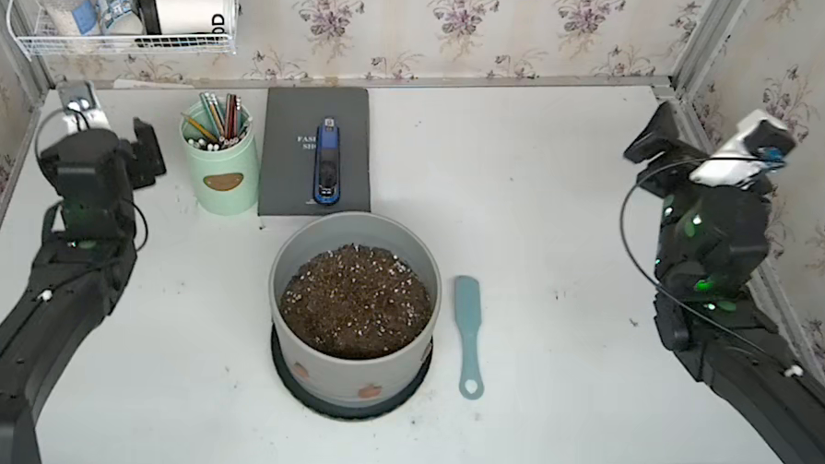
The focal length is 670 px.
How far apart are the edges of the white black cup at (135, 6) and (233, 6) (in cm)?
13.3
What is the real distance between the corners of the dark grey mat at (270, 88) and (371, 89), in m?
0.18
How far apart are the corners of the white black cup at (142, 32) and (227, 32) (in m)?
0.12
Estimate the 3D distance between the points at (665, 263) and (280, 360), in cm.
46.7
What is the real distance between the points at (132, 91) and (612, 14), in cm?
87.2
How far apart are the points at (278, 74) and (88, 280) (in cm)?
71.8
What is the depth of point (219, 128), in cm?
100.8
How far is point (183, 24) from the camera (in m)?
0.95
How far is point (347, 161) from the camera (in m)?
1.07
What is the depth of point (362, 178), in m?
1.05
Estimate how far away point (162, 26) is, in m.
0.94
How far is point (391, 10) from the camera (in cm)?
116.5
